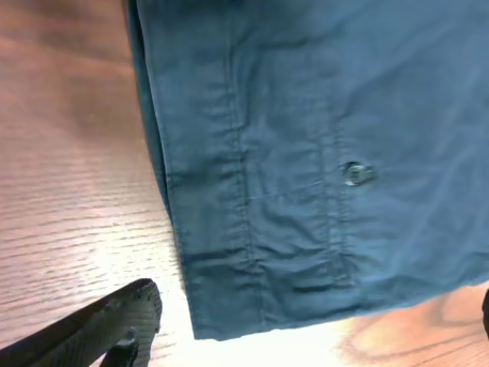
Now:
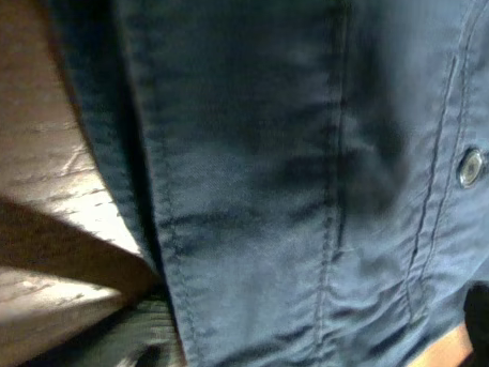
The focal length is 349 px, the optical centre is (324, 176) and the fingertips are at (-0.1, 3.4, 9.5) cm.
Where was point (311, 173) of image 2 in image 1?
[228, 159]
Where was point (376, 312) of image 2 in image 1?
[295, 261]
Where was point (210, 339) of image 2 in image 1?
[189, 238]
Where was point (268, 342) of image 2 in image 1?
[219, 251]
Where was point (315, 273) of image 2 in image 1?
[237, 210]
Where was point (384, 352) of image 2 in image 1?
[307, 294]
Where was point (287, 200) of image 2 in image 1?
[218, 169]
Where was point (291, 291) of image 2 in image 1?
[225, 218]
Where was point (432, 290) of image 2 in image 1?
[355, 266]
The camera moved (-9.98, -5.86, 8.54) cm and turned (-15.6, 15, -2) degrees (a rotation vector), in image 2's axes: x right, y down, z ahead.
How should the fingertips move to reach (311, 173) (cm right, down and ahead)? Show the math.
Match in image 1: (228, 159)
Lens distortion: small
Corrected for the turn = (228, 159) rotated by (15.6, -15, 2) degrees = (112, 45)
Parallax in x = 112 - 311 = -199 px
Pixels from centre = 112 - 324 = -212 px
Depth = (focal length * move right - pixels from centre * move ahead) / parallax = (349 * (-9.98) - (-212) * 8.54) / (-199) = (-3483.02 - (-1810.48)) / (-199) = -1672.54 / (-199) = 8.4 cm
Right of the camera = (x - centre x) * depth / focal length = (311 - 324) * 8.4 / 349 = -0.3 cm
Down from the camera = (y - centre y) * depth / focal length = (173 - 176) * 8.4 / 349 = -0.1 cm
Offset = (right, down, depth) - fingertips = (-0.3, -0.1, 8.4) - (-0.1, 3.4, 9.5) = (-0.2, -3.5, -1.1) cm
Would closing now pinch that exact spot? no
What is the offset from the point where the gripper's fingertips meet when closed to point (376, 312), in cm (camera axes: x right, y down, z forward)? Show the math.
Match in image 1: (295, 261)
Lens distortion: small
Corrected for the turn = (295, 261) rotated by (15.6, -15, 2) degrees = (199, 163)
Parallax in x = 199 - 376 = -177 px
Pixels from centre = 199 - 324 = -125 px
Depth = (focal length * move right - pixels from centre * move ahead) / parallax = (349 * (-9.98) - (-125) * 8.54) / (-177) = (-3483.02 - (-1067.5)) / (-177) = -2415.52 / (-177) = 13.6 cm
Right of the camera = (x - centre x) * depth / focal length = (376 - 324) * 13.6 / 349 = 2.0 cm
Down from the camera = (y - centre y) * depth / focal length = (312 - 176) * 13.6 / 349 = 5.3 cm
Offset = (right, down, depth) - fingertips = (2.0, 5.3, 13.6) - (-0.1, 3.4, 9.5) = (2.1, 1.9, 4.1) cm
Would closing now pinch that exact spot? no
